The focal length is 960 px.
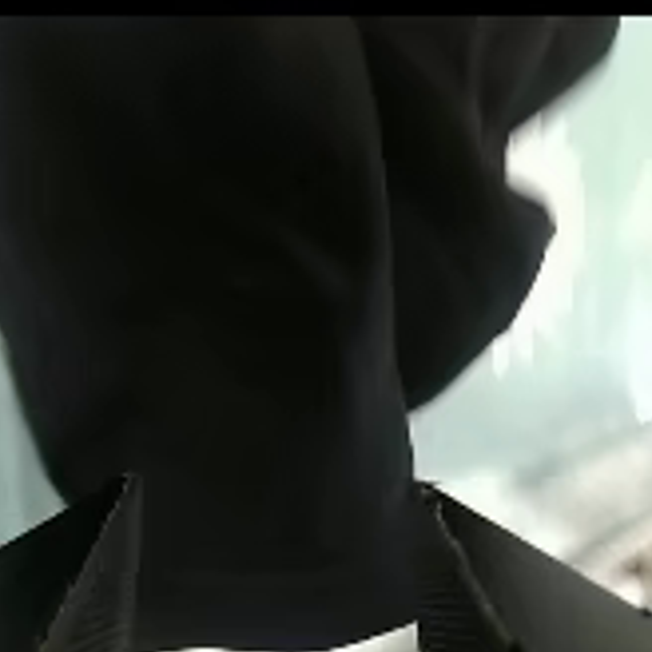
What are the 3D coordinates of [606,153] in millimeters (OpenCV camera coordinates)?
(133, -82, 464)

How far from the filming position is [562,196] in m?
0.45

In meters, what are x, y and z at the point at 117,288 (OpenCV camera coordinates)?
(-0.063, -0.011, 0.285)

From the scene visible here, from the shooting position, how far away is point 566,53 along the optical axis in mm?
420

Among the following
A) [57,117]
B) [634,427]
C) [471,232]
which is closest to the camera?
[57,117]

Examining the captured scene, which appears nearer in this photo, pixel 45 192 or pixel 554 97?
pixel 45 192

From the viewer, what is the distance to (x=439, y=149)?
369 millimetres

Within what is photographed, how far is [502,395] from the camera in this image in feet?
1.43

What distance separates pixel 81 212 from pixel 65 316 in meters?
0.03

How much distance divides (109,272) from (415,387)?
0.501 ft

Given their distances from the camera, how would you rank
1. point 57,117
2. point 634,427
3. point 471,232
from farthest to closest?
point 634,427 > point 471,232 > point 57,117

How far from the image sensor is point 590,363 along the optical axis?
1.578 ft

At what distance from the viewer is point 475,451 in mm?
426

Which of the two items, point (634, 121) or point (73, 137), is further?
point (634, 121)

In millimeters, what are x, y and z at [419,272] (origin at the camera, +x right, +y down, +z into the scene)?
(37, -21, 378)

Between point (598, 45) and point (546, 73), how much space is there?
0.128 ft

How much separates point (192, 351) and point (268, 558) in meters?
0.09

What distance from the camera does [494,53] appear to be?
1.265 ft

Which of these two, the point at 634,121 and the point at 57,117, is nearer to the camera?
the point at 57,117

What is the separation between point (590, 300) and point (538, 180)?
0.07 meters

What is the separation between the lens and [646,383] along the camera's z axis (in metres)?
0.52

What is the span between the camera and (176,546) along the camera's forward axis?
315 millimetres

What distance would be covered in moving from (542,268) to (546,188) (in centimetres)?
3.6
